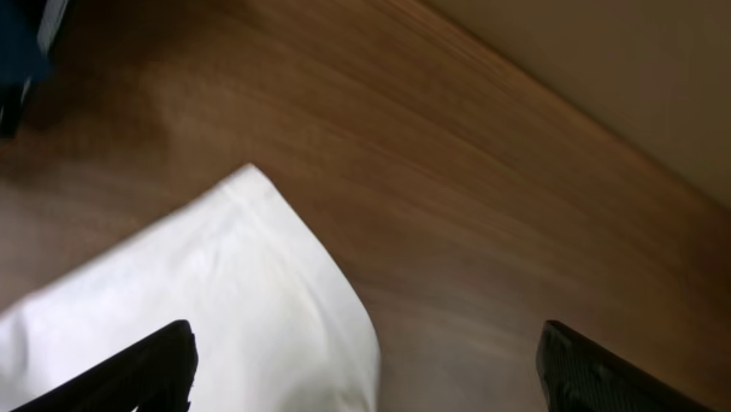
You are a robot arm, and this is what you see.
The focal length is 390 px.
<question>camera to the surface at [714, 362] distance pls
Answer in metres.</question>
<answer>0.429 metres</answer>
<question>Check: the surface at [401, 118] nearer than 0.2 metres to camera? (yes/no)</question>
<answer>no</answer>
<question>Is the surface at [425, 345] further away from the camera than the surface at [196, 194]? (yes/no)</question>
<answer>yes</answer>
<question>Is the surface at [170, 60] less than 0.18 metres away from where the picture was taken? (yes/no)</question>
<answer>no</answer>
<question>What's the range from the camera to the surface at [222, 42] in metres?</question>
<answer>0.245 metres</answer>
<question>Tell me how far into the scene the surface at [416, 390] sits, measured from the camera. Answer in metres.</question>
<answer>0.271 metres</answer>
<question>The surface at [170, 60] to the surface at [416, 390], how far in metres?</question>
<answer>0.265 metres</answer>
